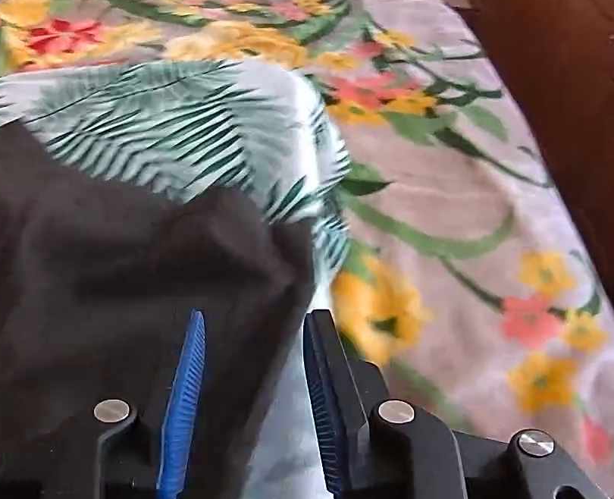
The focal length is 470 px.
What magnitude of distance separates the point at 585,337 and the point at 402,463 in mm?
561

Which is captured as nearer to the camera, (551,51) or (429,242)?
(429,242)

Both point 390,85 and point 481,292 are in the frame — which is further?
point 390,85

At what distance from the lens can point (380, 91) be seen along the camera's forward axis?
0.851 m

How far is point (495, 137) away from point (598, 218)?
640mm

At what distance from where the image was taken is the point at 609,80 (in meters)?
1.060

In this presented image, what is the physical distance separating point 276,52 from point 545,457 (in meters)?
0.982

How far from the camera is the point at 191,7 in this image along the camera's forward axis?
1088 millimetres

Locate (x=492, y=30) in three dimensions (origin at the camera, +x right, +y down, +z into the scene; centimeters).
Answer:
(74.3, -82.2, 159.8)

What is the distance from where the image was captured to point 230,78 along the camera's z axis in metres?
0.369

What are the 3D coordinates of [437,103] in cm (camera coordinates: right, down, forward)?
(25.0, -26.9, 84.0)

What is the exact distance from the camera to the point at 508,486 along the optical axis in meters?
0.069

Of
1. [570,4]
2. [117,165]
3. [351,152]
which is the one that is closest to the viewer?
[117,165]

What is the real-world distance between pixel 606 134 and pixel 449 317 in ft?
3.202

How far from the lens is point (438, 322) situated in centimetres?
52.3

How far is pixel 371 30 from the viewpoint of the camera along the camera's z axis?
1.035 meters

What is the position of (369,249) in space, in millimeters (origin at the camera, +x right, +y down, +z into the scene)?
(78, 1, 586)

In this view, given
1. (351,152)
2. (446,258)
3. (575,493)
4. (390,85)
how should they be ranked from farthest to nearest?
(390,85) → (351,152) → (446,258) → (575,493)

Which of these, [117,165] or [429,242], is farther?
[429,242]

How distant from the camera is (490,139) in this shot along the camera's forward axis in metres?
0.783

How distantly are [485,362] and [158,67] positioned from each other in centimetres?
45.2

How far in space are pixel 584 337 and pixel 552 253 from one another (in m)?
0.139

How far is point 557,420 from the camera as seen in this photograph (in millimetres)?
450
